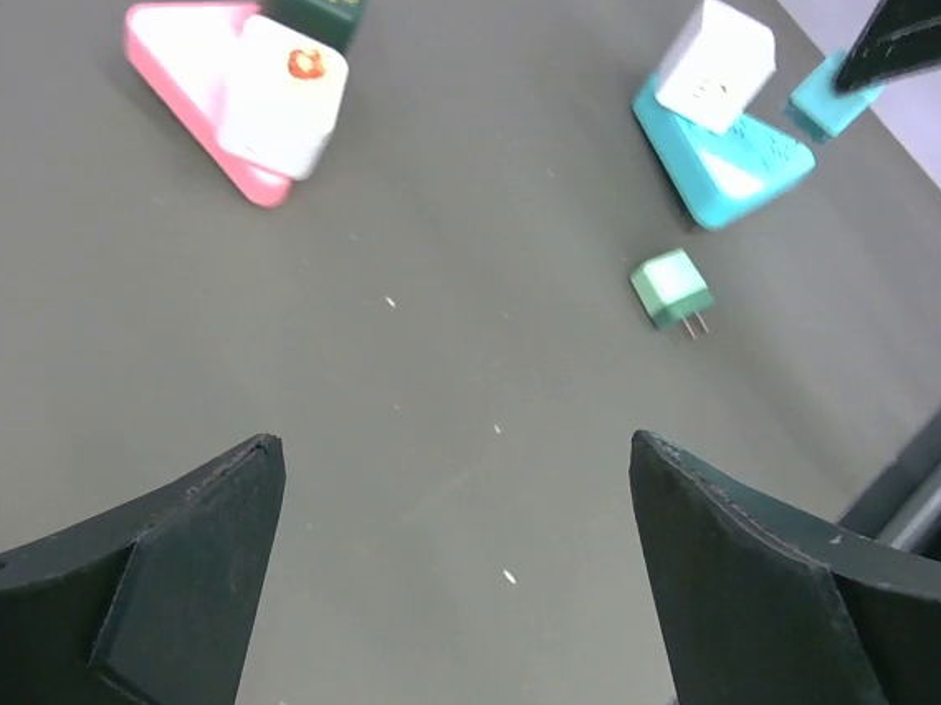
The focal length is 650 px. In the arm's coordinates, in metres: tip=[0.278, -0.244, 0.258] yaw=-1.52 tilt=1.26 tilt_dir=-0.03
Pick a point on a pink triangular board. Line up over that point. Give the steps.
Pink triangular board: at (186, 42)
Spot straight below the gripper: (352, 551)
Gap right in the image ≈ -0.125 m
Gap up in the image ≈ 0.287 m
Image right, in the arm's axes = (cos(yaw), sin(yaw)) = (cos(-1.52), sin(-1.52)) = (0.051, -0.999)
Image up, in the arm's axes = (-sin(yaw), cos(yaw)) = (0.999, 0.051)
Move = gap right × image right + gap up × image up = -0.125 × (0.051, -0.999) + 0.287 × (0.999, 0.051) = (0.280, 0.140) m
Goal = tip + move = (0.278, -0.244) + (0.280, 0.140) = (0.558, -0.104) m
Distance to move = √(0.280² + 0.140²) = 0.313 m
Lined up to begin with (within 0.02 m)? 0.313 ≥ 0.02, so no
